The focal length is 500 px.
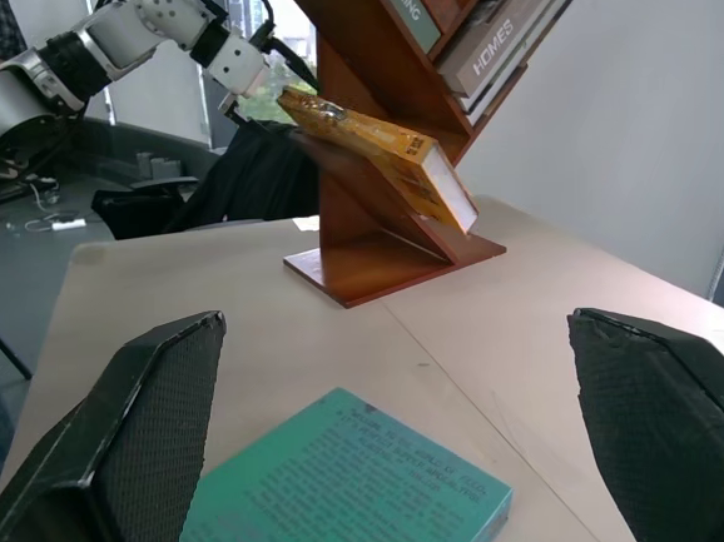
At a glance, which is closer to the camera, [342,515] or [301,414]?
[342,515]

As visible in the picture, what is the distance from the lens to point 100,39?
1.468ft

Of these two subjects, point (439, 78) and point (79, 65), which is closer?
point (79, 65)

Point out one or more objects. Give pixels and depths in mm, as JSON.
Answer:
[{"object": "book", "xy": [376, 150], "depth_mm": 518}, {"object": "bookshelf", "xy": [371, 224], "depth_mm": 758}]

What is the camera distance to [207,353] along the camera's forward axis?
0.092 meters

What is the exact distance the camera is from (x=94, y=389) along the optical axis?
0.222ft

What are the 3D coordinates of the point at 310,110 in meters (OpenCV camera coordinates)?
(-0.058, -0.179, 0.550)

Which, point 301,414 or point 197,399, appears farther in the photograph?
point 301,414

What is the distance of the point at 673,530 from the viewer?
0.067 metres

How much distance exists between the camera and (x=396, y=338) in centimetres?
52.2

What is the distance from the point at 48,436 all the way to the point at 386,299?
0.542 metres

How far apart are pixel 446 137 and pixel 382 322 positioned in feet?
0.860

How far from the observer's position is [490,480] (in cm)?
32.1

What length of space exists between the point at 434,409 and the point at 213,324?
1.163 ft

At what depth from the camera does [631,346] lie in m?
0.079

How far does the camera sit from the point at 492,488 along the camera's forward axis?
1.033 ft

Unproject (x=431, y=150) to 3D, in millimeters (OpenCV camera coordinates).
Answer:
(67, -116, 477)

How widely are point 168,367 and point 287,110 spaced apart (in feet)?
1.797
